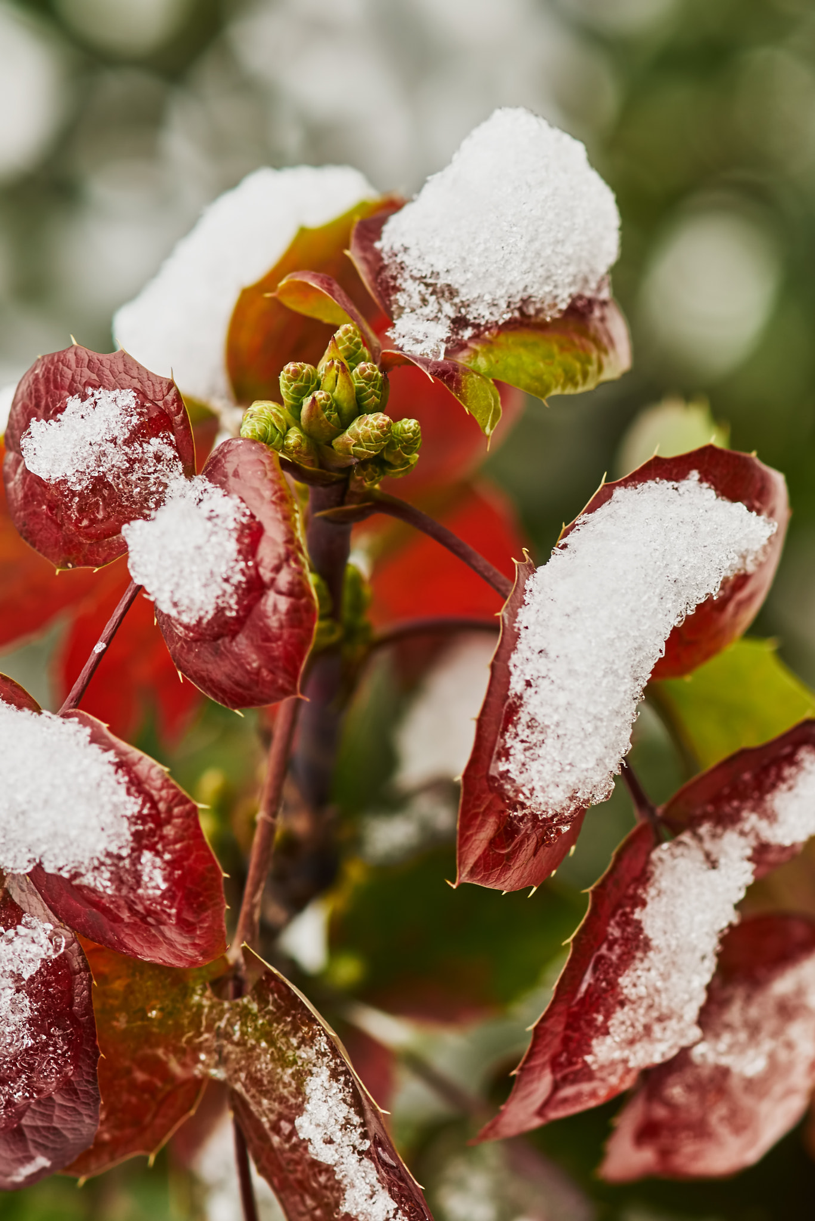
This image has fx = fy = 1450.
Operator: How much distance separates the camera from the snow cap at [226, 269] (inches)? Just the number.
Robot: 9.0
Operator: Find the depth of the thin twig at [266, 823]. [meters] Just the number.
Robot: 0.188
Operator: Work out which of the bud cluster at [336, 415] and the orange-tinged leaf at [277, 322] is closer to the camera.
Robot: bud cluster
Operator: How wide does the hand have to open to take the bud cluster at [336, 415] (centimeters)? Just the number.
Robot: 2.0
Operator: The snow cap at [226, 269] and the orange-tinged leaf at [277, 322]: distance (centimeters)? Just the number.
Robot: 2.3
